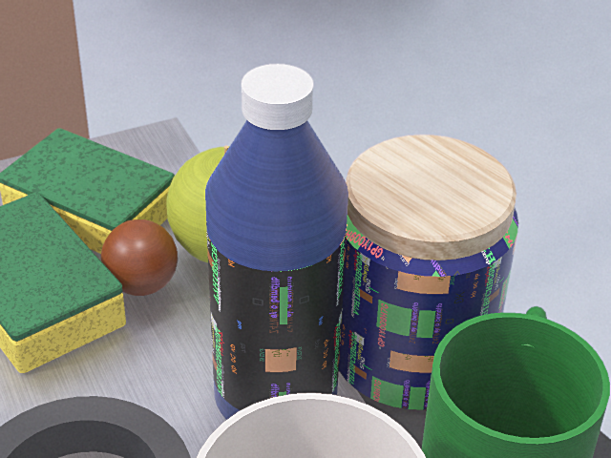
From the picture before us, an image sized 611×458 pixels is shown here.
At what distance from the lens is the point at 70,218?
27.39 inches

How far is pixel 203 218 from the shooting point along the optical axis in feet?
2.150

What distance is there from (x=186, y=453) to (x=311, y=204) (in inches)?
5.45

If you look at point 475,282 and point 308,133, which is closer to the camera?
point 308,133

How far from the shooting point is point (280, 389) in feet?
1.892

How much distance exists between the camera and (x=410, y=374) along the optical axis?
1.942ft

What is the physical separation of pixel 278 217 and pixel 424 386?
14.0 centimetres

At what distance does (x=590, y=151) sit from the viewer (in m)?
2.086

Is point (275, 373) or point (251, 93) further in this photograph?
point (275, 373)

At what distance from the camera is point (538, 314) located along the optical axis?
545 mm

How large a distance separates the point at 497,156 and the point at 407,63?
32.3cm

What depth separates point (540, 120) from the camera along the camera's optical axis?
7.064 feet

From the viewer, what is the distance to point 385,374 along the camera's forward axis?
0.597m

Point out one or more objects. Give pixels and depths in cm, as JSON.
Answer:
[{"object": "jar", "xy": [420, 259], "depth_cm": 54.8}, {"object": "sponge", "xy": [89, 185], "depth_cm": 70.4}]

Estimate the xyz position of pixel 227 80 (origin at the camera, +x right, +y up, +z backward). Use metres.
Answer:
(-0.145, 0.278, -2.231)

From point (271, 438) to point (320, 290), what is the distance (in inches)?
3.38

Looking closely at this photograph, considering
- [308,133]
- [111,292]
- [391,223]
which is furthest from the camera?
[111,292]

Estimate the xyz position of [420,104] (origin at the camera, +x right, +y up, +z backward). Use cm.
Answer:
(21.1, 22.8, -218.5)
